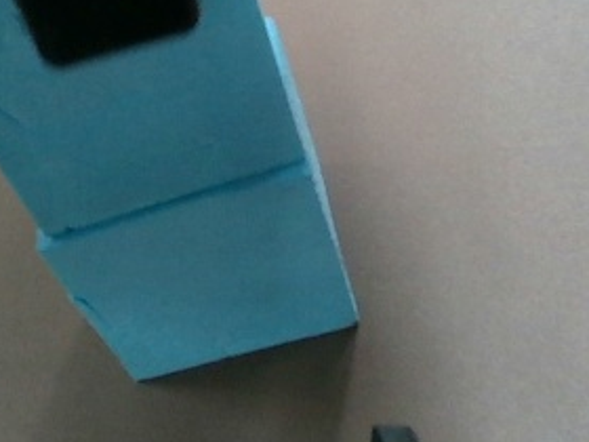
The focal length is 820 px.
So how far away from us is the spot at [152, 72] in this picture?
Answer: 141 millimetres
So how far away from us is the spot at [484, 45] in this picture?
Answer: 272 millimetres
So how far away from us is the spot at [512, 280] in this picture?
Answer: 216 millimetres
So how far away from us is the spot at [413, 70] in this picture?
Answer: 272 millimetres
So how far away from us is the spot at [108, 394] in this picture?
Answer: 218 millimetres
So how far away from us is the spot at [432, 74] in this picture?
Answer: 268 millimetres
